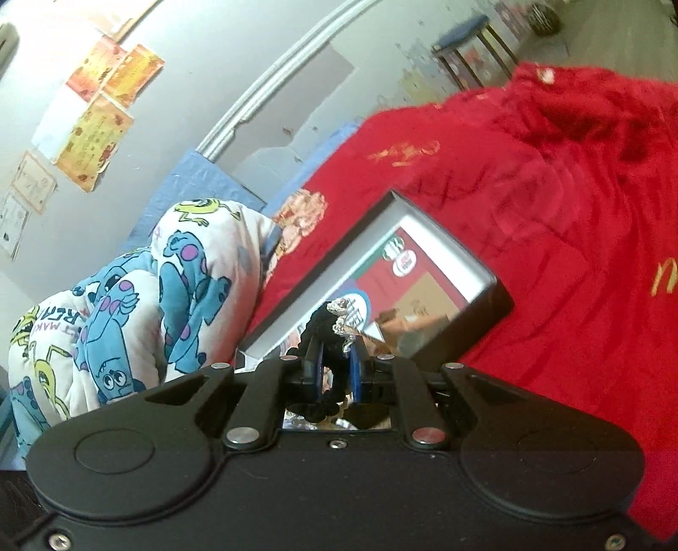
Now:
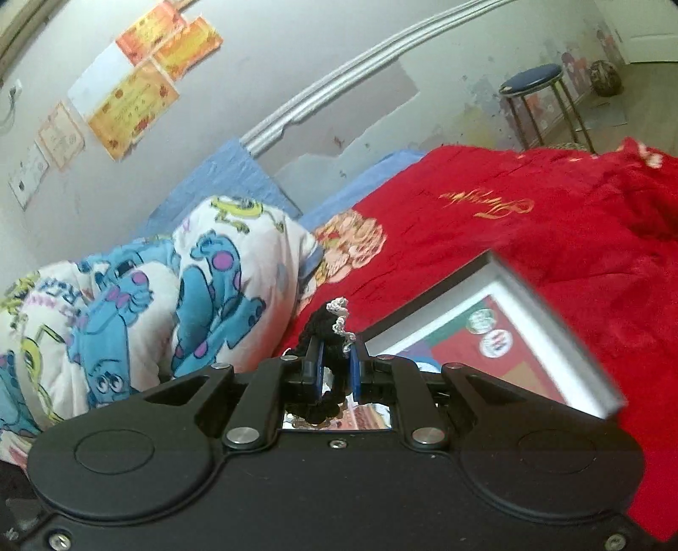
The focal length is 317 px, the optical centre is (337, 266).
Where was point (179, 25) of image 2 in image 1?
[121, 56]
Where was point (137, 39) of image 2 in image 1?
[85, 77]
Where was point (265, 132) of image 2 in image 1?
[218, 137]
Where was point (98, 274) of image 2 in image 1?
[90, 294]
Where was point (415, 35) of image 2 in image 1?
[342, 16]
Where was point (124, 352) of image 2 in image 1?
[122, 349]
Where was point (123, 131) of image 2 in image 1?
[89, 164]
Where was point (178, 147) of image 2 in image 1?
[142, 167]
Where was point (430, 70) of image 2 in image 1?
[362, 46]
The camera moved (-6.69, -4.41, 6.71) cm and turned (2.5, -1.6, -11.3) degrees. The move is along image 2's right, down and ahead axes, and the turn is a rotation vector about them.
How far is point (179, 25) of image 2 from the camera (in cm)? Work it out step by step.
Match in image 1: (121, 56)
Lens distortion: too large to triangulate
Estimated depth ≈ 86.8 cm
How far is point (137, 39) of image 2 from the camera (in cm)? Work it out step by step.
Match in image 1: (85, 77)
Lens distortion: too large to triangulate
Estimated depth ≈ 83.9 cm
